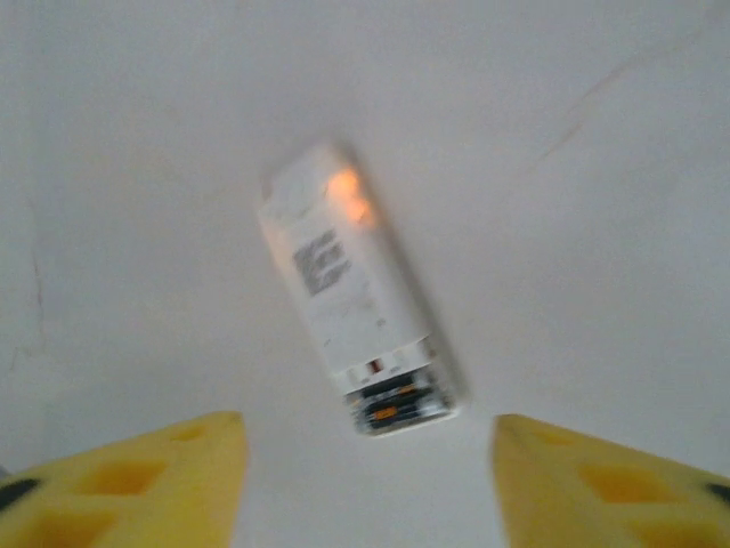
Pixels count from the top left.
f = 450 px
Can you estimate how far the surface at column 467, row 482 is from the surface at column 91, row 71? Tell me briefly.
Straight-line distance, the surface at column 91, row 71 to the surface at column 467, row 482: 31.7 cm.
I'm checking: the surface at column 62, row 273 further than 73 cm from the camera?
No.
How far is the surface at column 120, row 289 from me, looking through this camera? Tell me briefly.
The surface at column 120, row 289 has a depth from the camera of 29.6 cm.
